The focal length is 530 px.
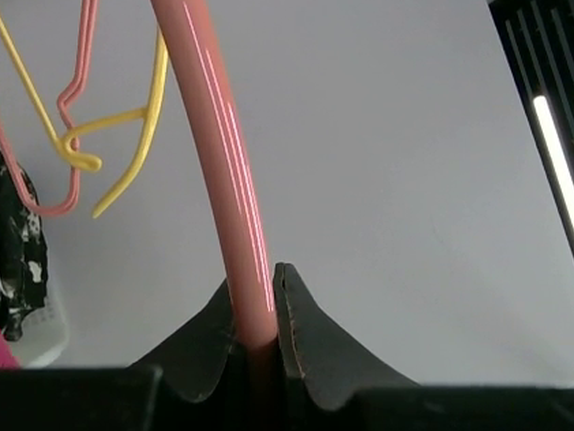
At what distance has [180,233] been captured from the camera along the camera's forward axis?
881mm

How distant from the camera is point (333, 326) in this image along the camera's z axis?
99mm

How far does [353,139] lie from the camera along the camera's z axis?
85.4 cm

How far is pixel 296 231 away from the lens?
86.2 centimetres

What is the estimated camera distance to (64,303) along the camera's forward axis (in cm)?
88.3

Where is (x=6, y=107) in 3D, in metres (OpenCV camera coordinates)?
(-0.473, -0.182, 0.864)

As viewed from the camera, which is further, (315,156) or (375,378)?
(315,156)

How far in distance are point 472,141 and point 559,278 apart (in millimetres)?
260

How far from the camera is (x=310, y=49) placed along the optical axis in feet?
2.785

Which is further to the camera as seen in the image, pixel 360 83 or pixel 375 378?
pixel 360 83

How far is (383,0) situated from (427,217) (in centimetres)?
35.2

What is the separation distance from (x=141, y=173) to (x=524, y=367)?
0.698 m

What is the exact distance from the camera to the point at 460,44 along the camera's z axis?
33.43 inches

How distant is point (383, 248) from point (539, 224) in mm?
249

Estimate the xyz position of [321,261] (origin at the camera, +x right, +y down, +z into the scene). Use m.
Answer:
(0.054, 0.073, 0.864)

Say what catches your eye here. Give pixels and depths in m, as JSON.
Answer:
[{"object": "pink rod", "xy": [192, 53], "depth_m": 0.083}]

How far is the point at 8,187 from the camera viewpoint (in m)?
0.673
